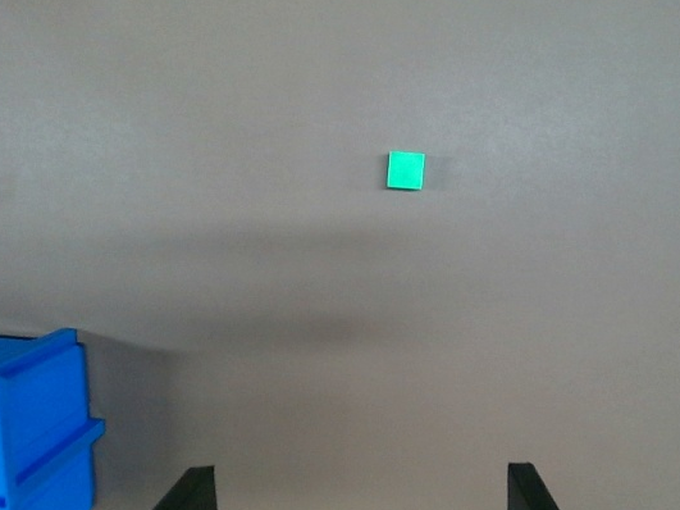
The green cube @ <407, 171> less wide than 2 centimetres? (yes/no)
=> No
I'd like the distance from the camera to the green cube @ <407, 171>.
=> Around 49.4 centimetres
